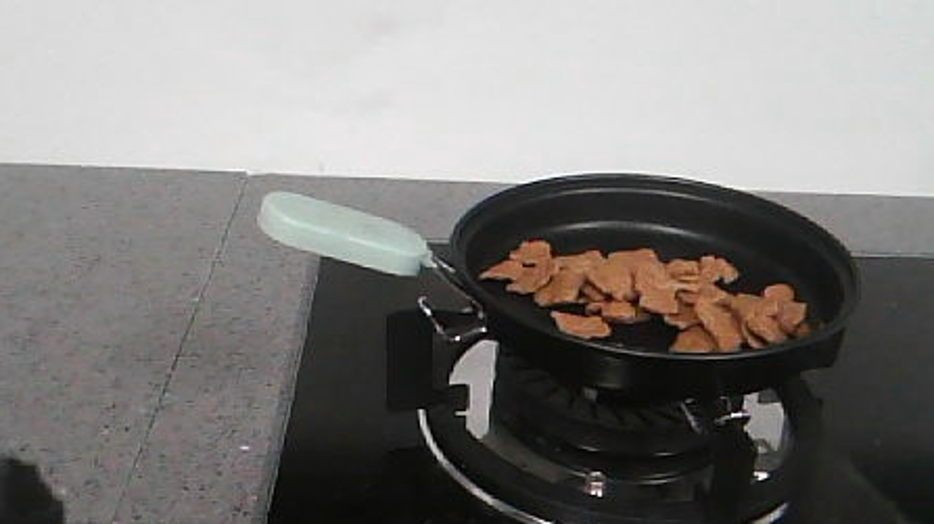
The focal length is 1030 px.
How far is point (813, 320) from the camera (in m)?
0.41
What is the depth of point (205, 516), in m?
0.41
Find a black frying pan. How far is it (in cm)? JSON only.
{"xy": [688, 220], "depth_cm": 48.7}
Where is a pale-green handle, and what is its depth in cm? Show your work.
Location: (304, 222)
Opposite edges: (259, 210), (428, 257)
Size in the image = √((428 − 259)² + (257 − 210)²) = 175 px
True size ≈ 6.5 cm
Distance = focal length × true size / size in the image = 1030 × 6.5 / 175 = 38.3 cm
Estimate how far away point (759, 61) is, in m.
0.66
